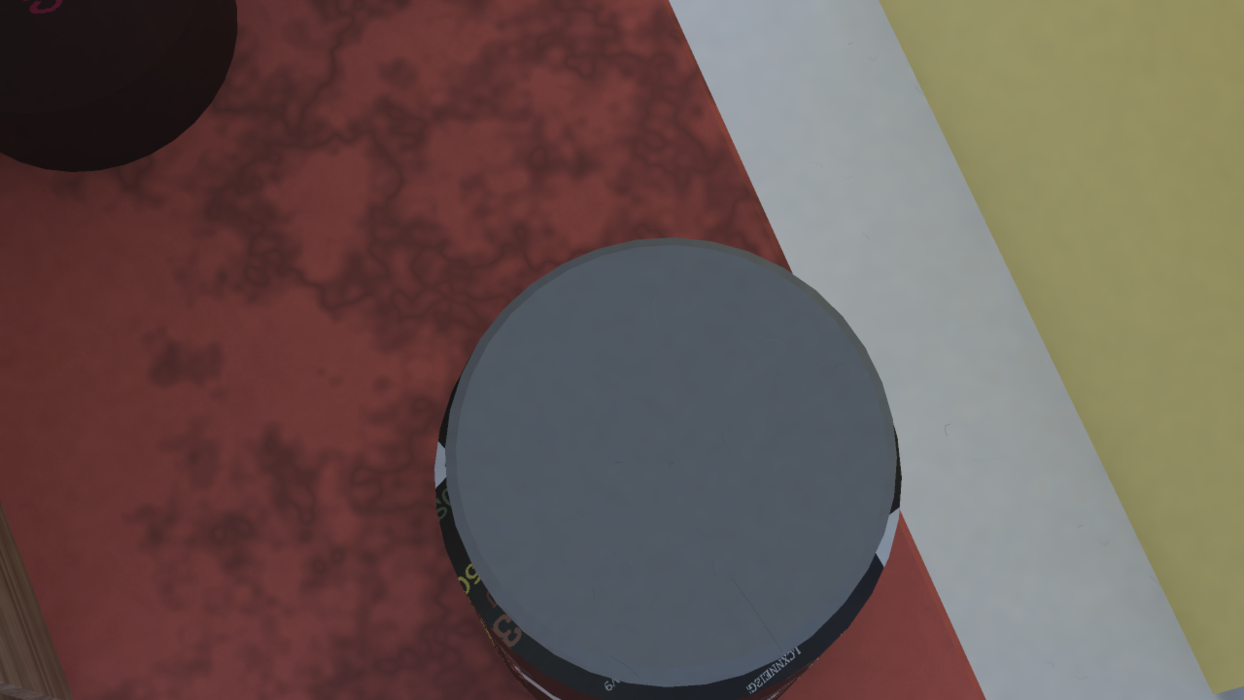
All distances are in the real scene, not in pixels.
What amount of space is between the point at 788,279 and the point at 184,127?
0.669 feet

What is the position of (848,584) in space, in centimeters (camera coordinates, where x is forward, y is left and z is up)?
(33.5, -3.8, -3.9)

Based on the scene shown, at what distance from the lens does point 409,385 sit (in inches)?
18.84

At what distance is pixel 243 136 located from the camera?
0.494 metres

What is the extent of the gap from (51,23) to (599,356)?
0.493 ft

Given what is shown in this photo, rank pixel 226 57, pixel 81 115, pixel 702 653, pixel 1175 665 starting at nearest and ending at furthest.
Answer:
pixel 702 653, pixel 81 115, pixel 226 57, pixel 1175 665

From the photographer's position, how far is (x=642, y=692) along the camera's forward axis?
1.137 ft

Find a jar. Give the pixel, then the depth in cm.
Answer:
(667,476), 33.8 cm

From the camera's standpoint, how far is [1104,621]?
4.361 ft

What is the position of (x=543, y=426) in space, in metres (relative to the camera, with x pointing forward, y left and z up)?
(0.340, 0.013, -0.013)

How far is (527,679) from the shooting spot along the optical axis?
400 mm

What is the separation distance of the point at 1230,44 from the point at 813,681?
570mm

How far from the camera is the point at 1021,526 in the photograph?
1.345 meters

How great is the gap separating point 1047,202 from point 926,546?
0.811 ft

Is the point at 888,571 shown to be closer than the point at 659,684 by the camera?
No

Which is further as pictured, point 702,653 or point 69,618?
point 69,618

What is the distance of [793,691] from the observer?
461 mm

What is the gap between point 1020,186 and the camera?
1296mm
